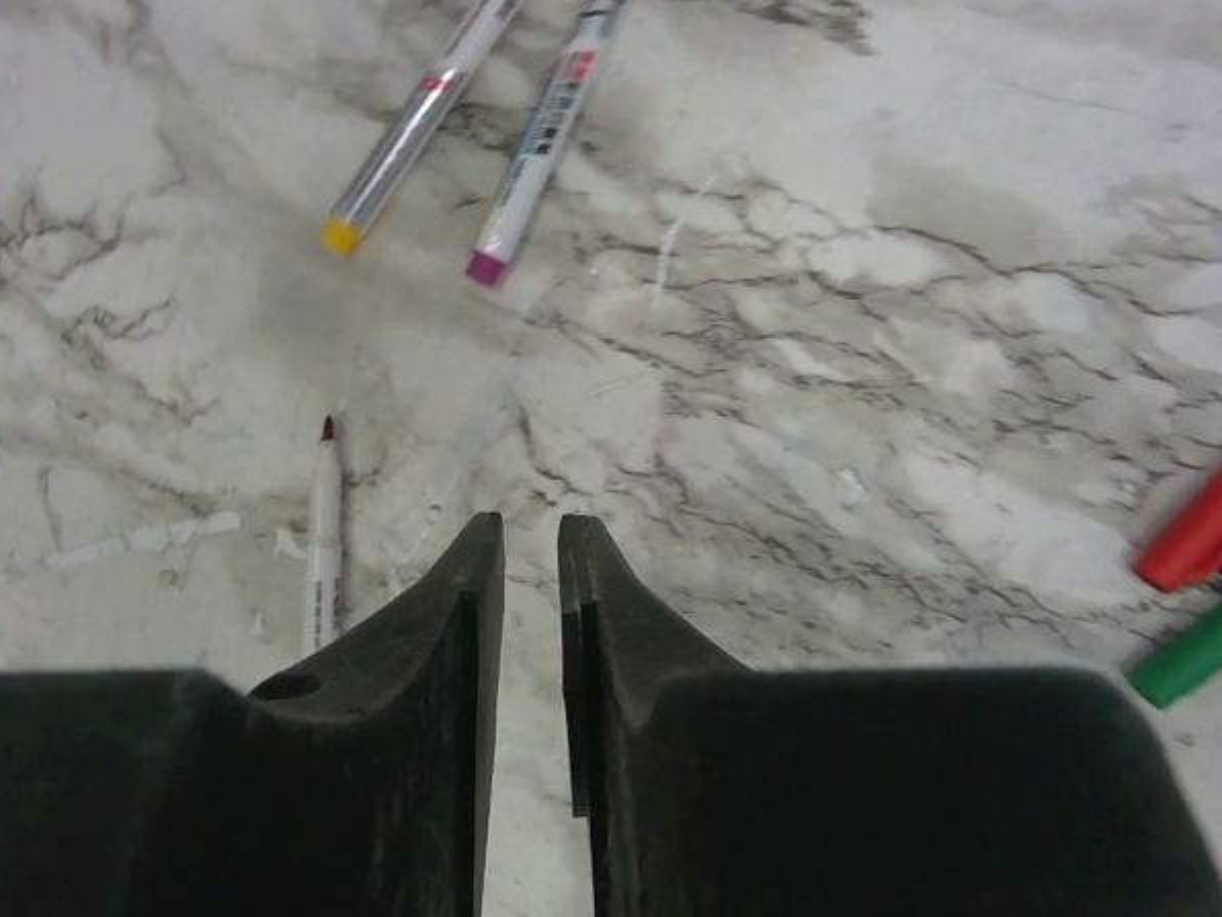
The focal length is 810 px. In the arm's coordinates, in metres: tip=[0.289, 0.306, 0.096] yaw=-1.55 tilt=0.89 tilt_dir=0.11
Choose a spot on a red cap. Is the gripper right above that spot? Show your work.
Red cap: at (1184, 556)
Spot straight below the gripper: (568, 494)
Gap right in the picture ≈ 0.158 m
Gap up in the picture ≈ -0.014 m
Picture right, in the arm's axes = (cos(yaw), sin(yaw)) = (cos(-1.55), sin(-1.55)) = (0.021, -1.000)
Picture up, in the arm's axes = (-sin(yaw), cos(yaw)) = (1.000, 0.021)
Move = gap right × picture right + gap up × picture up = 0.158 × (0.021, -1.000) + (-0.014) × (1.000, 0.021) = (-0.011, -0.158) m
Goal = tip + move = (0.289, 0.306) + (-0.011, -0.158) = (0.278, 0.148) m
Distance to move = √((-0.011)² + (-0.158)²) = 0.158 m
Lined up (within 0.02 m)? 0.158 ≥ 0.02, so no
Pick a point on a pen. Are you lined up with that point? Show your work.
Pen: at (491, 15)
Spot straight below the gripper: (568, 494)
Gap right in the picture ≈ -0.019 m
Gap up in the picture ≈ 0.127 m
Picture right, in the arm's axes = (cos(yaw), sin(yaw)) = (cos(-1.55), sin(-1.55)) = (0.021, -1.000)
Picture up, in the arm's axes = (-sin(yaw), cos(yaw)) = (1.000, 0.021)
Move = gap right × picture right + gap up × picture up = -0.019 × (0.021, -1.000) + 0.127 × (1.000, 0.021) = (0.127, 0.022) m
Goal = tip + move = (0.289, 0.306) + (0.127, 0.022) = (0.416, 0.328) m
Distance to move = √(0.127² + 0.022²) = 0.129 m
Lined up (within 0.02 m)? 0.129 ≥ 0.02, so no
